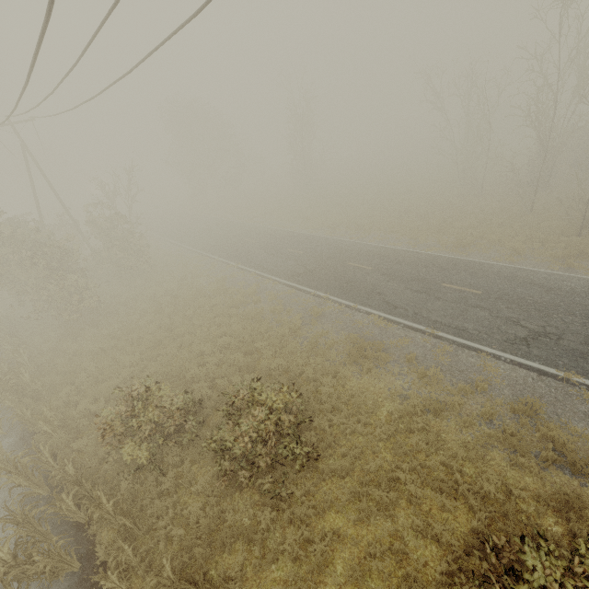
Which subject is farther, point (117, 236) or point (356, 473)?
point (117, 236)

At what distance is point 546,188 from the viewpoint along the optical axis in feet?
80.8

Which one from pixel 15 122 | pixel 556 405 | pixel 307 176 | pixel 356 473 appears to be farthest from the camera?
pixel 307 176

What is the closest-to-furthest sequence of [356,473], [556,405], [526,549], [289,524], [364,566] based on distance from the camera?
1. [526,549]
2. [364,566]
3. [289,524]
4. [356,473]
5. [556,405]

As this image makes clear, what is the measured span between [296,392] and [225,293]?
36.6 ft

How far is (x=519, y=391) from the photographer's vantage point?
9.30m

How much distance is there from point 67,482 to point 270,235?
21.9 metres

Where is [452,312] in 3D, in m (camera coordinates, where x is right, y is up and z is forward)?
(6.90, -0.78, 12.88)

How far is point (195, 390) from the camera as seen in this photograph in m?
11.2

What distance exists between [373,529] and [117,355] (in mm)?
13298

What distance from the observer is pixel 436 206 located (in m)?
25.8

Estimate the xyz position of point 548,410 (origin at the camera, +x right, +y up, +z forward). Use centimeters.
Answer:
(743, -340, 860)

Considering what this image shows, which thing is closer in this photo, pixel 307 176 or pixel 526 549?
pixel 526 549

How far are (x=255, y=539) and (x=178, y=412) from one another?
12.5 feet

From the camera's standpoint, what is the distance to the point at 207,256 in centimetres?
2512

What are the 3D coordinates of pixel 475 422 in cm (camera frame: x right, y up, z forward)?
(513, -364, 835)

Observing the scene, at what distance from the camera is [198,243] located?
1121 inches

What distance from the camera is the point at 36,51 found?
5734 millimetres

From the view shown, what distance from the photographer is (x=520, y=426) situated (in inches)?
329

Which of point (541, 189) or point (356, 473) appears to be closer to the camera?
point (356, 473)

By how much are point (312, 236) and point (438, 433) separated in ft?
61.2

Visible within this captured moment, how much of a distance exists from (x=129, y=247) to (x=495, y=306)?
23.5 m
